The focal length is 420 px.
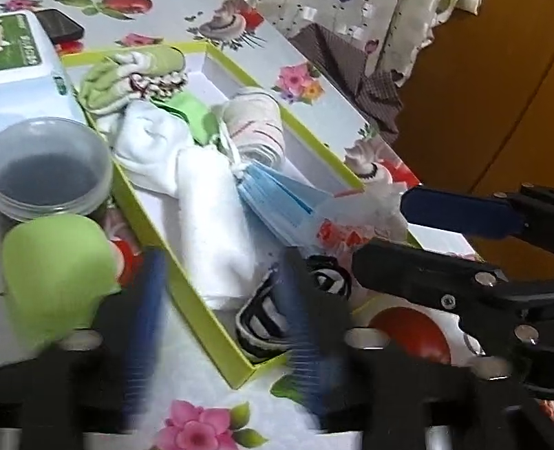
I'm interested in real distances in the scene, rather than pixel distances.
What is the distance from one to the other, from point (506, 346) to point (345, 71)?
0.685 meters

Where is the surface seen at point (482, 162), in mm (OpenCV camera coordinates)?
(518, -134, 964)

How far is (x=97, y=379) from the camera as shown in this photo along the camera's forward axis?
74 millimetres

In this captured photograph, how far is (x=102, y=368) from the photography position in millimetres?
76

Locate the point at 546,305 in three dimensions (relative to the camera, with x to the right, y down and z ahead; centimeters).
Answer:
(8.4, 2.9, 11.1)

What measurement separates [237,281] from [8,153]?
5.49 inches

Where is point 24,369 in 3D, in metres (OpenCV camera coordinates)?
(-0.049, 0.032, 0.072)

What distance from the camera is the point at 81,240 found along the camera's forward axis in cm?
16.6

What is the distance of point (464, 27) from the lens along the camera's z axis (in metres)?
0.874

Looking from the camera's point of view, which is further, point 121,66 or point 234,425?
point 121,66

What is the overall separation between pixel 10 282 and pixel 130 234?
4.35 inches

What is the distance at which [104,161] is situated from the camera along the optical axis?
20.3 cm

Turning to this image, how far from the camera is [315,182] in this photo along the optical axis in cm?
33.4

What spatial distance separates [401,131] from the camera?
1.101 metres

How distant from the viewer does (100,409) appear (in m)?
0.068

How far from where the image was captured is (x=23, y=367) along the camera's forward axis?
0.238ft

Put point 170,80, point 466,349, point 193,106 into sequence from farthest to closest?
1. point 193,106
2. point 170,80
3. point 466,349

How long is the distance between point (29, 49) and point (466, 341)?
1.211ft

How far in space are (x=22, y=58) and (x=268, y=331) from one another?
22.8 cm

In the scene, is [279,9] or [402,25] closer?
[279,9]

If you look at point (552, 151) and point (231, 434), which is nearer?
point (231, 434)

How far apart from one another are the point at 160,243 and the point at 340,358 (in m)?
0.162

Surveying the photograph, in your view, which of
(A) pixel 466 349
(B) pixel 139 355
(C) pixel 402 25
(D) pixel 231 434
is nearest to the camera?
(B) pixel 139 355
